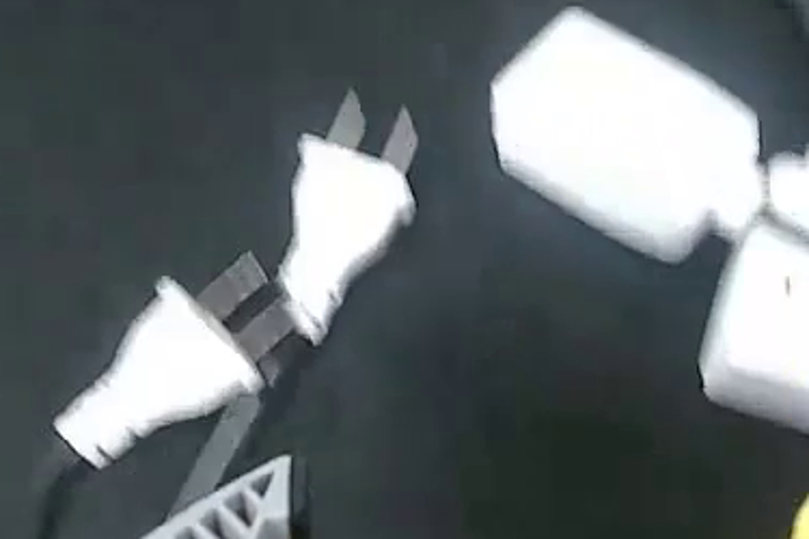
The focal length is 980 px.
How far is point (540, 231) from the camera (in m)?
0.216
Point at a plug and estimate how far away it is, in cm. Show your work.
Position in the image: (350, 199)
Edge pixels: (295, 211), (397, 227)
Apparent span = sqrt((397 - 295)^2 + (227 - 211)^2) = 103 px
Actual span ≈ 2.3 cm
Distance from the camera = focal length * actual span / apparent span = 980 * 2.3 / 103 = 21.9 cm
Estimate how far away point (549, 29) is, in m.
0.229
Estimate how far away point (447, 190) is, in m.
0.219
